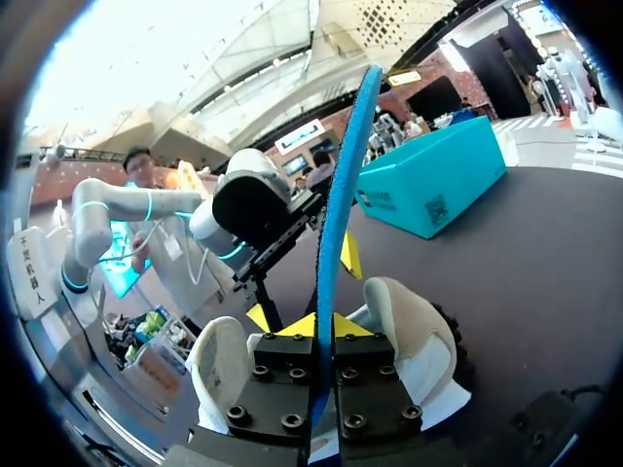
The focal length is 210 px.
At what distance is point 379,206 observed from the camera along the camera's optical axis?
18.89 inches

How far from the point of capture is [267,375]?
6.2 cm

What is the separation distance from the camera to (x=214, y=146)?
5726 mm

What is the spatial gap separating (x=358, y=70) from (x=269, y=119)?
365.0 cm

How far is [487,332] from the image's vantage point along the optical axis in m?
0.130

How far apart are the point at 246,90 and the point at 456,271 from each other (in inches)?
269.31

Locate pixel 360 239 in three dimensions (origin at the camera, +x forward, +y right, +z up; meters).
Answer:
(0.508, 0.089, -0.001)

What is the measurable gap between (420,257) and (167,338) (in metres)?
2.163

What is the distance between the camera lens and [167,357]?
126.9cm

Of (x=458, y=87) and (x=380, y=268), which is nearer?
(x=380, y=268)

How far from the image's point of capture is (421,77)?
14.007ft

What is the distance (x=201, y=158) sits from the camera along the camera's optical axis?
18.756ft

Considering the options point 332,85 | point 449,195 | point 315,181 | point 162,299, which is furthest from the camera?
point 332,85

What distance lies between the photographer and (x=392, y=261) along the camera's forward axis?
34.2cm

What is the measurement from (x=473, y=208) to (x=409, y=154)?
0.408 m

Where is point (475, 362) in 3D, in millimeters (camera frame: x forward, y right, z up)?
(115, 128, -104)

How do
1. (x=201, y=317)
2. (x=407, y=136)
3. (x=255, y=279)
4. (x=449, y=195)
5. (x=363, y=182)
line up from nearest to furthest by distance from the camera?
(x=255, y=279) → (x=449, y=195) → (x=363, y=182) → (x=201, y=317) → (x=407, y=136)

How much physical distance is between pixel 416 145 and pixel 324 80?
6981mm

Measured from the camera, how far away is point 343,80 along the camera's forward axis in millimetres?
5582

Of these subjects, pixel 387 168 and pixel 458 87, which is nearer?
pixel 387 168

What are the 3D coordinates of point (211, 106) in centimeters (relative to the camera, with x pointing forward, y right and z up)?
(444.1, -335.8, 394.3)

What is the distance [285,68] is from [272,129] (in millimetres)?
2461
